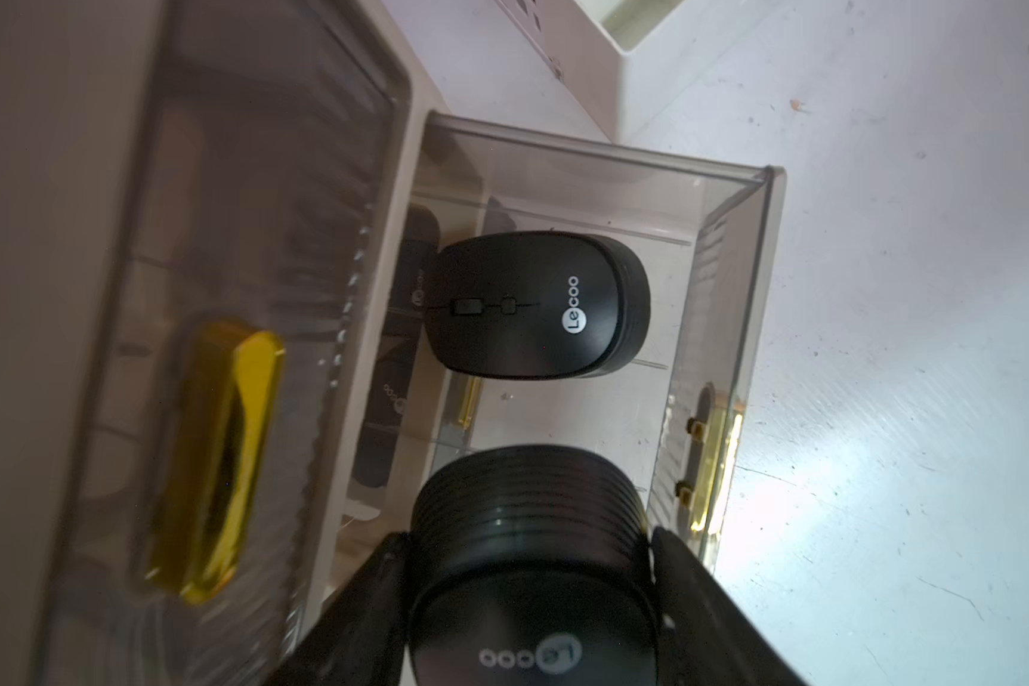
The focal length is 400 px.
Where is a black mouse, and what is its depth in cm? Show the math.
Pixel: (535, 300)
Endpoints: (427, 305), (649, 305)
Apparent size = 649 - 427 = 222 px
True size ≈ 9.5 cm
Distance = focal length * true size / apparent size = 400 * 9.5 / 222 = 17.1 cm
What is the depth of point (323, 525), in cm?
12.6
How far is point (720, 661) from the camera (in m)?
0.058
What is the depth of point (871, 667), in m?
0.241
